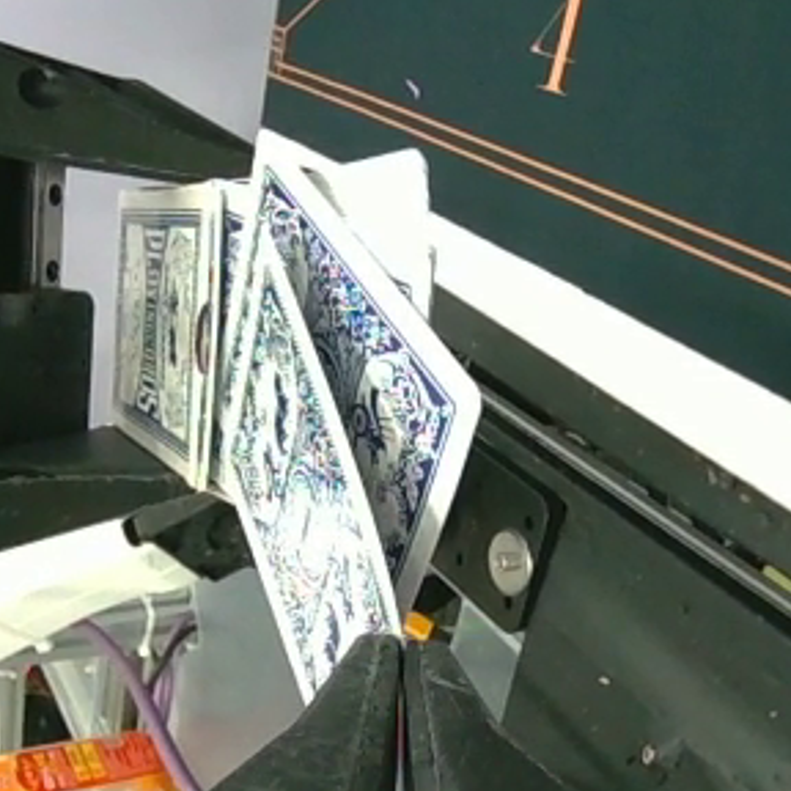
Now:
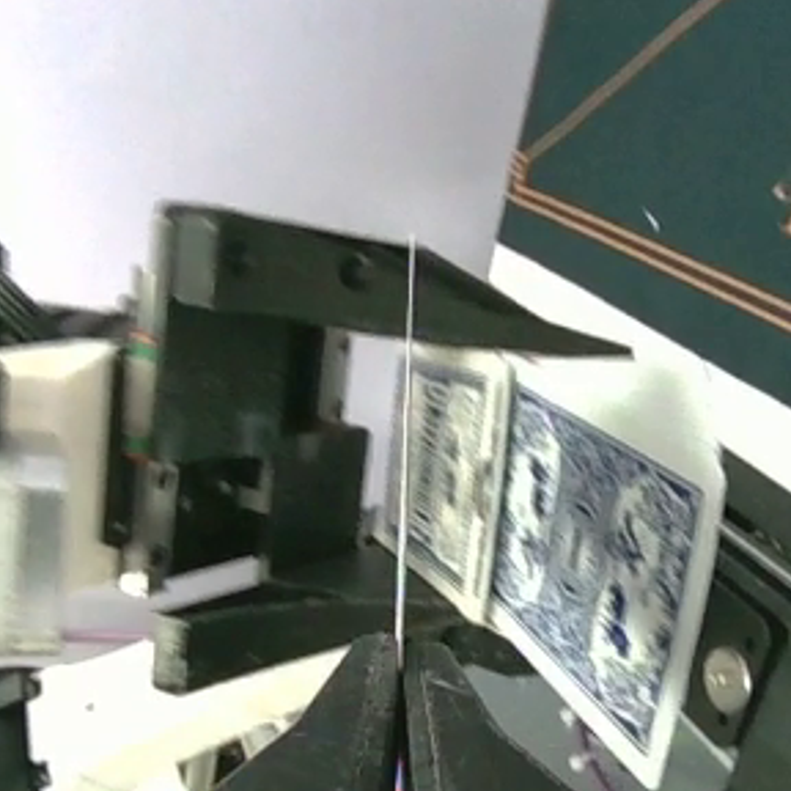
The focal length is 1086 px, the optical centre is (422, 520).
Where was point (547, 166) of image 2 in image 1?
[307, 38]
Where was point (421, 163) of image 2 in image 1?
[175, 41]
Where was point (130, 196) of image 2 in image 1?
out of view
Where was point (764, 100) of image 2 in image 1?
out of view
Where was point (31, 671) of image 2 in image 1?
out of view
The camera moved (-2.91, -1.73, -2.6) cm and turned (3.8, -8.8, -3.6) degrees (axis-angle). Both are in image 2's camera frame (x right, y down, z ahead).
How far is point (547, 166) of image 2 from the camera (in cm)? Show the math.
Match in image 1: (307, 38)
Lens distortion: small
With the camera's turn undone = (307, 38) rotated by (-3.8, 8.8, 3.6) degrees = (502, 122)
Disparity in x = 502 − 547 = -45 px
Pixels from centre = 502 − 422 = 80 px
Depth = (focal length × move right − pixels from centre × move ahead) ÷ disparity = (1086 × (-2.91) − 80 × (-2.6)) ÷ (-45) = (-3160.26 − (-208)) ÷ (-45) = -2952.26 ÷ (-45) = 65.6 cm
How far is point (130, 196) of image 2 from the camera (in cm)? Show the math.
Match in image 1: out of view, so can't triangulate
Depth ≈ 66.0 cm
